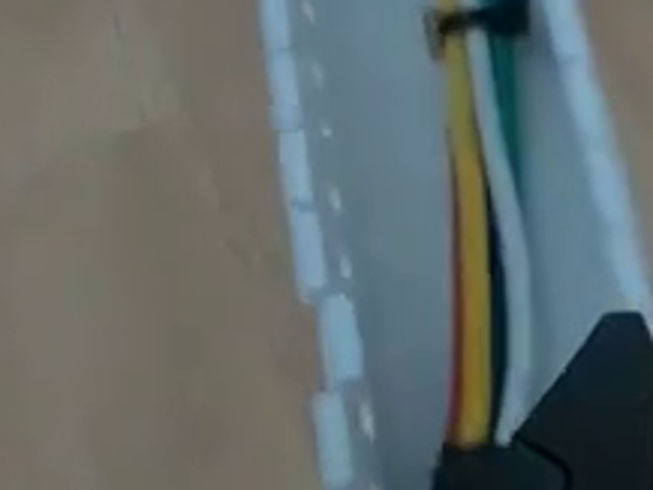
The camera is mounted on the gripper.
The distance from the camera to the point at column 157, row 320 is 8 inches.
From the viewpoint of this photo, the point at column 290, row 278 is 8 inches away.
The point at column 16, row 416 sits 8 inches from the camera.
The distance from the camera to the point at column 591, row 356 is 4 inches.
The straight-line distance between the point at column 290, row 278 and the point at column 157, row 320 is 1 inch.
Relative to the camera, the point at column 76, row 187 sits at a depth of 9 inches.
